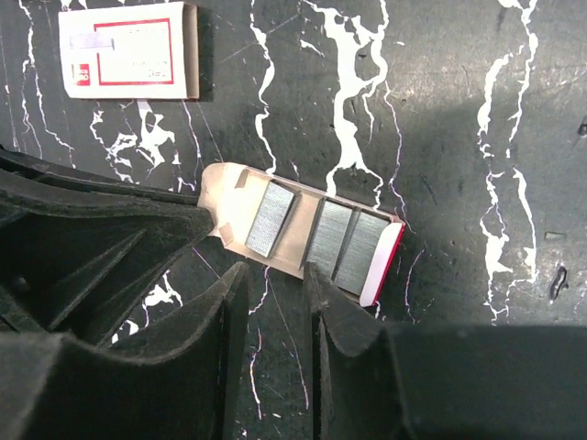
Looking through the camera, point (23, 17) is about 21 centimetres away.
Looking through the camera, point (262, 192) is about 18 centimetres away.
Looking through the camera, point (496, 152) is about 15 centimetres away.
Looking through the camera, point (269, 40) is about 17 centimetres away.
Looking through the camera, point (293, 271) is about 18 centimetres away.
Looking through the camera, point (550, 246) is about 15 centimetres away.
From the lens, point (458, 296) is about 16 centimetres away.
